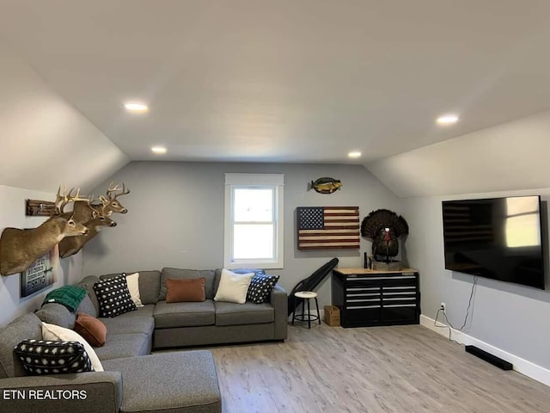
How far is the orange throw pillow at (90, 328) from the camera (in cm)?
325.6
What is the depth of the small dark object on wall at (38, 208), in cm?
357.6
